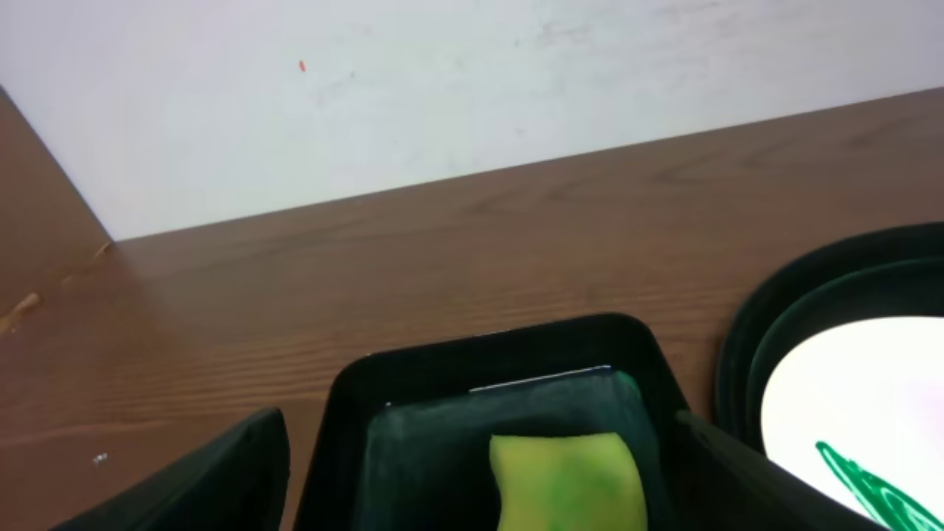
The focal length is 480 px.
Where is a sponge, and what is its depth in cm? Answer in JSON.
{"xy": [568, 478], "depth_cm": 22.2}
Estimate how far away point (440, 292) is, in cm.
42.1
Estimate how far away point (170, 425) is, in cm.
35.3
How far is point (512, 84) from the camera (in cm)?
54.7
